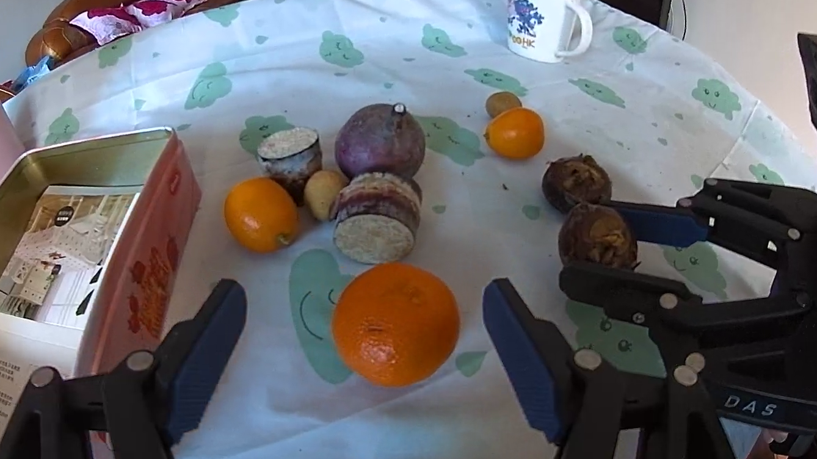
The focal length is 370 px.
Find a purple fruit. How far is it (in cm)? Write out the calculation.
Location: (382, 139)
Endpoints: (336, 140), (425, 140)
Size in the image = 425 - 336 = 89 px
Actual size ≈ 4.9 cm
Depth = focal length · actual size / size in the image = 370 · 4.9 / 89 = 20.4 cm
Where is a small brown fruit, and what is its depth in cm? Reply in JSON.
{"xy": [593, 232], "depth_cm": 13.0}
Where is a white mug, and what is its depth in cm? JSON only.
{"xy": [545, 3], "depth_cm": 33.5}
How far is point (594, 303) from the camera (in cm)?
12.1
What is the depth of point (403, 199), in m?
0.164
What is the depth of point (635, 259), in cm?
12.5
